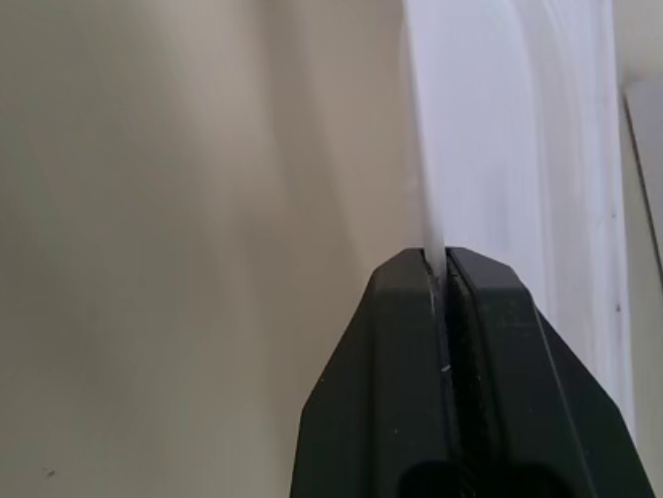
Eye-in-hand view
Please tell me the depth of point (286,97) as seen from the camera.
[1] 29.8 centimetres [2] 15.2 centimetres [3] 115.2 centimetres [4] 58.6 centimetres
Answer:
2
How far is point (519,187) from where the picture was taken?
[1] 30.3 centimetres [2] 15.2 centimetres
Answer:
2
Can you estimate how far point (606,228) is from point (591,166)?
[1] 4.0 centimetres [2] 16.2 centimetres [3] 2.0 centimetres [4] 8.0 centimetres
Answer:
3
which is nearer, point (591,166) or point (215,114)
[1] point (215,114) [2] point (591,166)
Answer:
1
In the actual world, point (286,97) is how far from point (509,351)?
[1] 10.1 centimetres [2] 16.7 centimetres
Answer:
1
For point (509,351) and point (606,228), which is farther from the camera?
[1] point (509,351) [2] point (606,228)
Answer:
2
